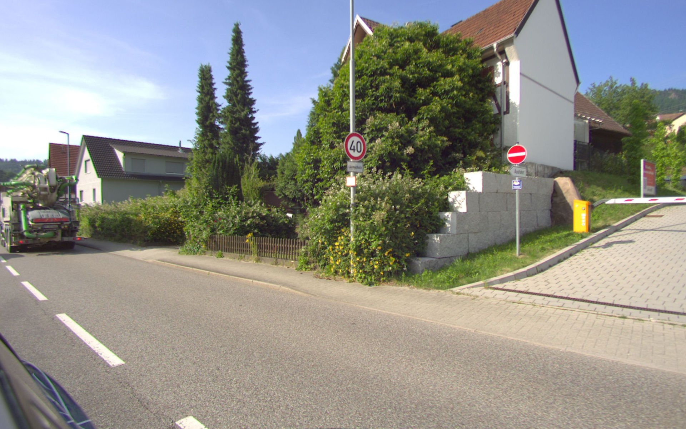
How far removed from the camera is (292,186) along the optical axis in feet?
55.3

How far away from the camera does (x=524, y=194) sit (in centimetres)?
1056

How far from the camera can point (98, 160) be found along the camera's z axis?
111ft

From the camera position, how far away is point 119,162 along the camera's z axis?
35.1m

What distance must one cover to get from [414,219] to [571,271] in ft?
10.5

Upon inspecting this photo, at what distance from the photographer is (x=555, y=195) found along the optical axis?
1189cm

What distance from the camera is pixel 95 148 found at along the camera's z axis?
35.2 m

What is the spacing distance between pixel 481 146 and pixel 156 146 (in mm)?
38298

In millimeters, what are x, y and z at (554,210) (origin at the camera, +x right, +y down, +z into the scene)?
(7132, -86, 11731)

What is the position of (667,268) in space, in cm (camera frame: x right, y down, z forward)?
(610, 99, 660)

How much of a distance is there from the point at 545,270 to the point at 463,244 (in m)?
1.77

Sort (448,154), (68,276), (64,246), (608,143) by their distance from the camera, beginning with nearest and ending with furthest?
1. (68,276)
2. (448,154)
3. (64,246)
4. (608,143)

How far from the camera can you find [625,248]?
26.7ft

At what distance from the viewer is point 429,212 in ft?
28.4

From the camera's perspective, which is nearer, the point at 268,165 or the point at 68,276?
the point at 68,276

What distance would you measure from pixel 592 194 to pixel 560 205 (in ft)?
5.55

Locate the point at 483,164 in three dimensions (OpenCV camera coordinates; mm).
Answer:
(4716, -1545, 11533)

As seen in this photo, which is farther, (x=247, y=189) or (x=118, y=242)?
(x=247, y=189)

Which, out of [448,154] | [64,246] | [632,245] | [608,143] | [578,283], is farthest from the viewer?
[608,143]

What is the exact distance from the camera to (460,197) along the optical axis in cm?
862

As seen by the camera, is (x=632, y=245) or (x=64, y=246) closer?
(x=632, y=245)

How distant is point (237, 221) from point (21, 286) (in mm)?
6618

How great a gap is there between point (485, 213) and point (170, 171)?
36.1 meters
